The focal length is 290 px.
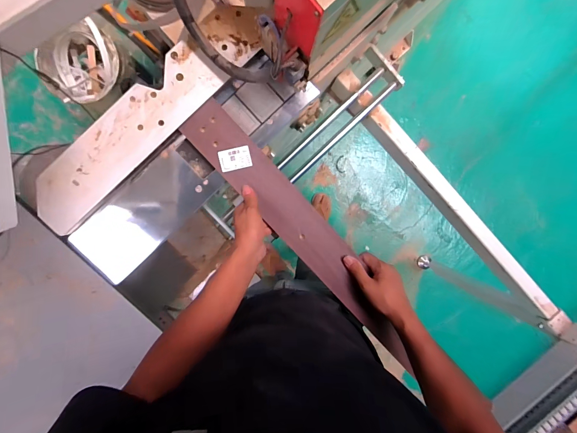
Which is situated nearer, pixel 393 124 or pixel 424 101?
pixel 393 124

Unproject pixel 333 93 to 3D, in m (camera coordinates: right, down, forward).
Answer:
(0.121, -0.334, 0.791)

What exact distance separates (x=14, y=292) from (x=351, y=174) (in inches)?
52.77

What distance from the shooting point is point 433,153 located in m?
1.513

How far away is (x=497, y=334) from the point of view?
4.035 feet

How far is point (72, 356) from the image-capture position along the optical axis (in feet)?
2.036

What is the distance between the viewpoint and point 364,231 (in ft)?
5.027

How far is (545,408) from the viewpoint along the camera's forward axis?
680 millimetres

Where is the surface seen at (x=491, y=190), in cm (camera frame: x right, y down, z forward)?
(106.1, -13.5, 151.9)

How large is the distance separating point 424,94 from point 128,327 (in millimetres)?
1557

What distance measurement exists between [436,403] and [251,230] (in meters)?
0.404

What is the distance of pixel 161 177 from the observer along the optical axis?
0.831 meters

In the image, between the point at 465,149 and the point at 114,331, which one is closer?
the point at 114,331

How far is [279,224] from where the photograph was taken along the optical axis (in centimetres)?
59.8

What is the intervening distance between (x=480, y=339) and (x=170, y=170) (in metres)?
1.464

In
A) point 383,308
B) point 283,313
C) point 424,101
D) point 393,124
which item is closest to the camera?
point 283,313

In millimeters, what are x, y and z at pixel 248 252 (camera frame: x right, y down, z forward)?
(-68, 62, 497)

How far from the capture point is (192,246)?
4.908 feet

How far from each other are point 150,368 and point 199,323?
0.084m

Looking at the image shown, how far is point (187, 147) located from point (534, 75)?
6.033 feet

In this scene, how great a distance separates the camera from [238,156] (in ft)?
1.878

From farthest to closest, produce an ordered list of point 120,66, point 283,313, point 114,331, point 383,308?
point 120,66 > point 114,331 > point 383,308 > point 283,313

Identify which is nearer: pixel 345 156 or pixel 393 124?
pixel 393 124
